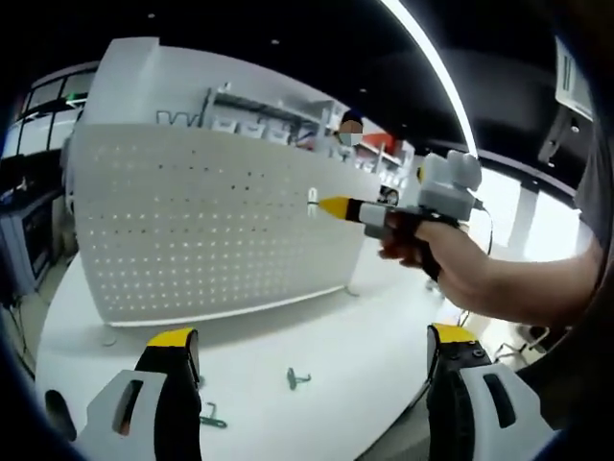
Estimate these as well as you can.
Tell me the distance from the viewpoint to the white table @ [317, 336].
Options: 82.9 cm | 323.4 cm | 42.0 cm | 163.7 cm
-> 42.0 cm
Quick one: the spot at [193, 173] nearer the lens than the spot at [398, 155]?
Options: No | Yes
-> Yes
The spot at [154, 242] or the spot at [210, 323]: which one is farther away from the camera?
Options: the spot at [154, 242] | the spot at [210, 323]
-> the spot at [210, 323]
